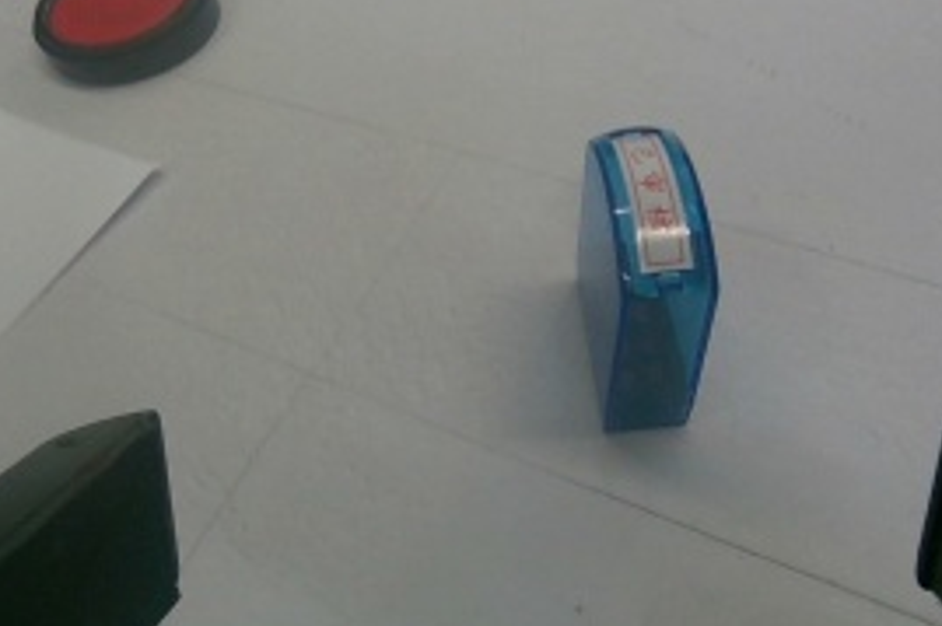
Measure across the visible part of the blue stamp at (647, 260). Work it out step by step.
Physical span ≈ 6.9 cm
Edge pixels: (647, 127), (647, 428)
Span in the image = 428 - 127 = 301 px
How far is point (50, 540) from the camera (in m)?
0.068
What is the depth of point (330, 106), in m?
0.263
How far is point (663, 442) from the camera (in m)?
0.187
